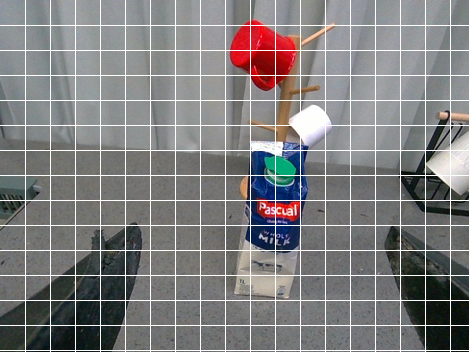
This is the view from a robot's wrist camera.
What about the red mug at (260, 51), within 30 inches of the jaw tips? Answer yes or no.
Yes
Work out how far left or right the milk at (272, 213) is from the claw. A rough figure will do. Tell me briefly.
Roughly 1 inch right.
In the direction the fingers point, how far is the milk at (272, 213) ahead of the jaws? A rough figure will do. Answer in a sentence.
The milk at (272, 213) is 6 inches ahead.
